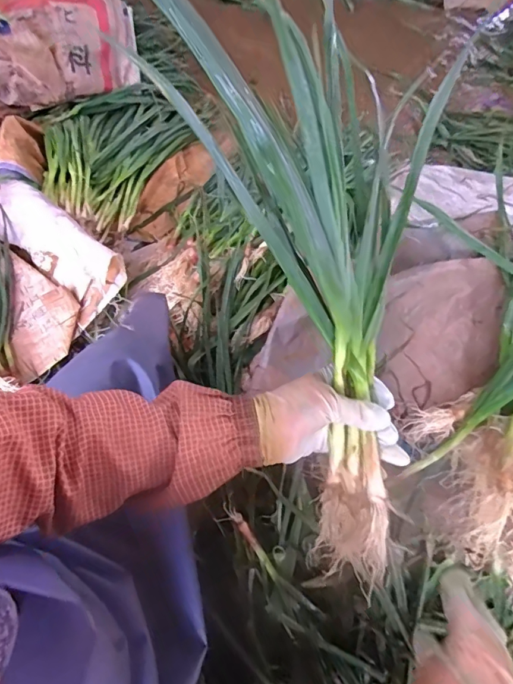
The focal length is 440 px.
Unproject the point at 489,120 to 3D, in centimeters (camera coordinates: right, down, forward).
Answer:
(76.6, -73.8, 151.5)

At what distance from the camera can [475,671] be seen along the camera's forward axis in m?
0.351

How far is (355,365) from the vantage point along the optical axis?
41.1cm

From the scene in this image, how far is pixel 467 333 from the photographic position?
60.2 centimetres

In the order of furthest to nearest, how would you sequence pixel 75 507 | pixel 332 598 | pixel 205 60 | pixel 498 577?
pixel 332 598
pixel 498 577
pixel 75 507
pixel 205 60

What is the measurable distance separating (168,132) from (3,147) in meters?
0.428

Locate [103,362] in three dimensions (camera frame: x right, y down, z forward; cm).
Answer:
(-18.4, 2.4, 51.3)

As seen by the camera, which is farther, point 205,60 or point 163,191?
point 163,191

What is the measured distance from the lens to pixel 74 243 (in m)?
0.821

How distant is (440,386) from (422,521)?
158 millimetres

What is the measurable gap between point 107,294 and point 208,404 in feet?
1.836

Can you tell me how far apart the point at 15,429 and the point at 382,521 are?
308mm

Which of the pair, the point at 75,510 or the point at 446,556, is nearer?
the point at 75,510

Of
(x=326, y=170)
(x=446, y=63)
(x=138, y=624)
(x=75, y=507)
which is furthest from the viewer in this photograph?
(x=446, y=63)

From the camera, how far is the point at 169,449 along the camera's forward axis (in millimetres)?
360

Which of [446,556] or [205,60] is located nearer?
[205,60]

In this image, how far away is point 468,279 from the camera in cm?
61.7

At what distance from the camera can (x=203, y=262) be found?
2.296 ft

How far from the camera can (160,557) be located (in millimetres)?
492

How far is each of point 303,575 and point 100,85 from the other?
48.72 inches

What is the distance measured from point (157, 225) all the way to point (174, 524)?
79.0 cm

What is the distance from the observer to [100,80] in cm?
113.3

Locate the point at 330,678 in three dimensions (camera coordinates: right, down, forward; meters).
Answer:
(0.084, 0.401, 0.554)
